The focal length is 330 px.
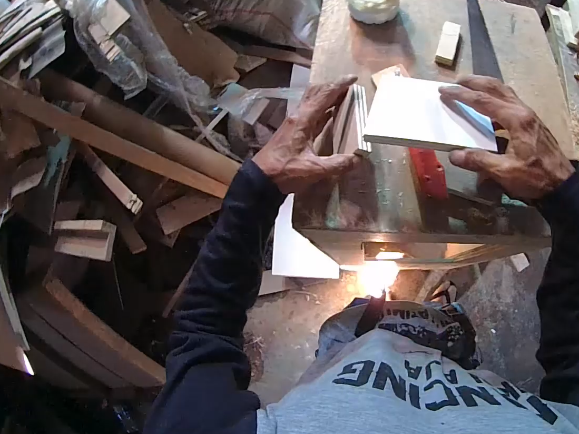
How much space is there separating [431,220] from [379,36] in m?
0.293

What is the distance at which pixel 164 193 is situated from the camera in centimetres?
131.4

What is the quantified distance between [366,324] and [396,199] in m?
0.201

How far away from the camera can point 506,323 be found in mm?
1115

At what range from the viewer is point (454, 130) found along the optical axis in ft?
0.885

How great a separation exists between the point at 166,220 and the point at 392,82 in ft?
3.981

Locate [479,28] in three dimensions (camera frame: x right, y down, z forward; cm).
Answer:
(28.5, -29.9, 38.0)

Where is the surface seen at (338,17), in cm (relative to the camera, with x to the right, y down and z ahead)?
(6.5, -32.1, 44.9)

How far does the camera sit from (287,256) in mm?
1243

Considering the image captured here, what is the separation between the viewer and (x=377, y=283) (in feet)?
4.208

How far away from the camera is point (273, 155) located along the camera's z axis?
321mm

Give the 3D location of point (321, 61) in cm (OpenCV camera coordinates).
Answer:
(3.9, -22.8, 43.7)

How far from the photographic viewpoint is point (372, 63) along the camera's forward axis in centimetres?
41.4

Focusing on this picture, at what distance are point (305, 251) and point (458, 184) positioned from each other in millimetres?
916

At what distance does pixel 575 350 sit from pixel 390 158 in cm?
31.6

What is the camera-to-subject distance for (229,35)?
4.760 ft

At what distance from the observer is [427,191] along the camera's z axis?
1.110 ft
